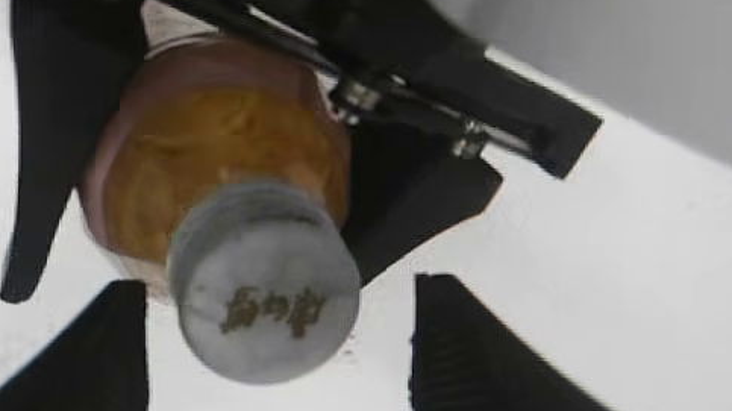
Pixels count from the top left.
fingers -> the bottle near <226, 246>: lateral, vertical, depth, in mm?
left by 9 mm; up by 19 mm; back by 3 mm
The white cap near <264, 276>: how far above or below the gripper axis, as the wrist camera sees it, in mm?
up by 13 mm
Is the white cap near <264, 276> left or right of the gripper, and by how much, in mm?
left by 3 mm
